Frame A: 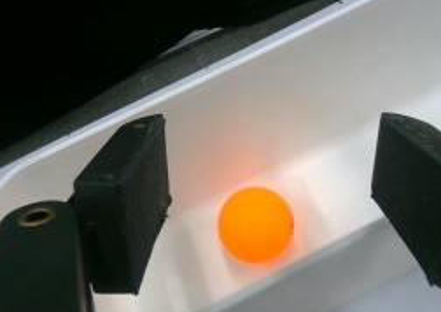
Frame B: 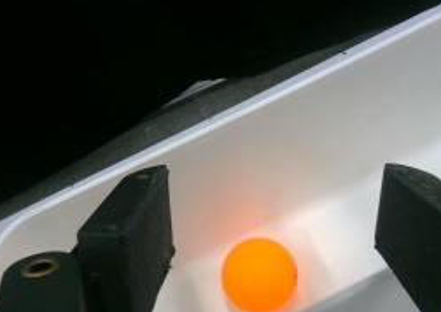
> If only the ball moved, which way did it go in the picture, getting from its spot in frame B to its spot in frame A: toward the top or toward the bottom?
toward the top
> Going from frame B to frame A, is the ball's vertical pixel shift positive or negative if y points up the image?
positive
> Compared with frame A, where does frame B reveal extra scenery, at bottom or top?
top
